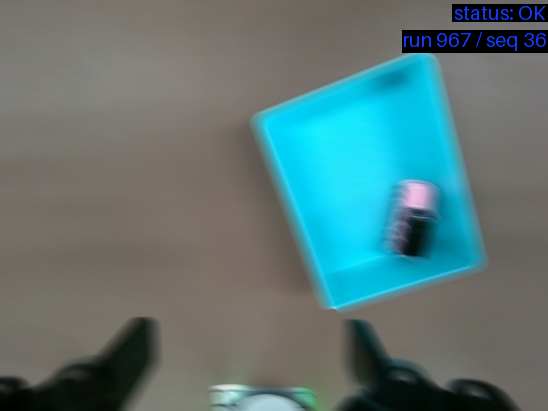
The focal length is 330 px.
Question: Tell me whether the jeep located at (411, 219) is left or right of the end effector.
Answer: right

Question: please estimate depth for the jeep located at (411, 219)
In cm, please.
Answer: 52.3

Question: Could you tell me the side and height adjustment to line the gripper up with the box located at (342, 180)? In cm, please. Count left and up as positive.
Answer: (-12.9, 5.8)

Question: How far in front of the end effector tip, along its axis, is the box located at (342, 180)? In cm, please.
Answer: 41.4

